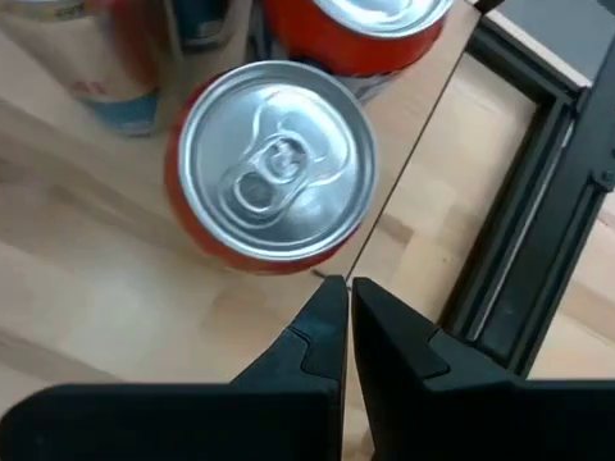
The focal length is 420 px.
**Question:** How far back from the lens is the spot at pixel (53, 327), in centimeters? Roughly is fine. Number only.
**Answer:** 25

**Question:** Which is closer: the spot at pixel (249, 170), the spot at pixel (540, 288)?
**Answer:** spot at pixel (249, 170)

**Question:** Is the spot at pixel (144, 183) more distant from the camera than 61 cm?
**Answer:** No

**Question:** Estimate the camera's range to the spot at pixel (104, 345). In centimeters, please. Roughly is fine. Number only.
**Answer:** 26

**Question:** how about the spot at pixel (458, 73), is it farther than 60 cm from the camera
**Answer:** No

**Question:** From the camera, how far is the spot at pixel (347, 437), in centimeters? Roughly is fine. Number only.
**Answer:** 29

